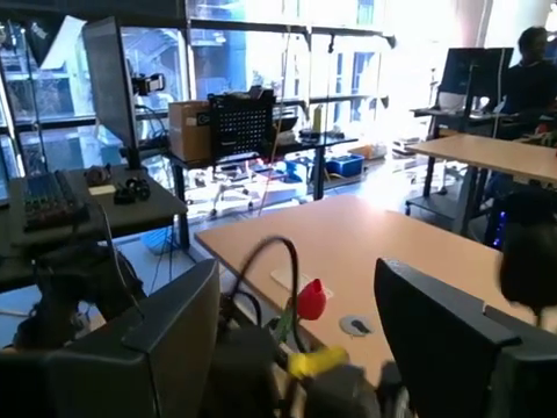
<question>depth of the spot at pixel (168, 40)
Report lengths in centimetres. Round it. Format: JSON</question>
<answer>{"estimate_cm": 377}</answer>
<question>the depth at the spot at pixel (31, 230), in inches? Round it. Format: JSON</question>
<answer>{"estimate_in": 38}</answer>
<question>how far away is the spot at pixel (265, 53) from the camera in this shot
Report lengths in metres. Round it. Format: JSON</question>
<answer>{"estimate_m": 4.44}</answer>
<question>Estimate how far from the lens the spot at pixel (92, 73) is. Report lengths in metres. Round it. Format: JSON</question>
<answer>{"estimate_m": 1.32}</answer>
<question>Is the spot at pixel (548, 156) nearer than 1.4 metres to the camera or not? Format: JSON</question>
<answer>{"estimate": false}</answer>
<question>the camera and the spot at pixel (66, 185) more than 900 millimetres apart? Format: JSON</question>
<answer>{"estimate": true}</answer>
